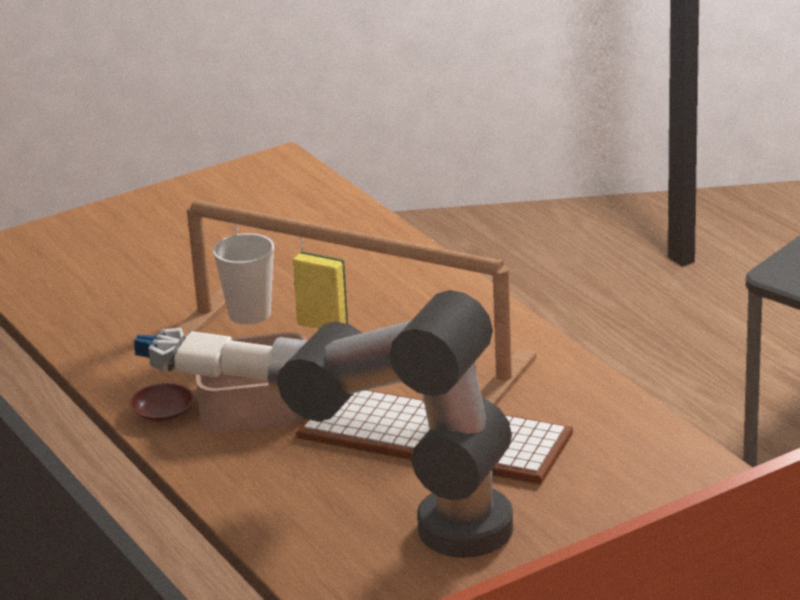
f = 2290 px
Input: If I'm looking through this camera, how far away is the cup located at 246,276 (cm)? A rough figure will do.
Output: 330
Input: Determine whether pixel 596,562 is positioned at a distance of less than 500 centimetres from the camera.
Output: Yes.
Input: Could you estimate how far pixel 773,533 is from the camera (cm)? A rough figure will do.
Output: 287
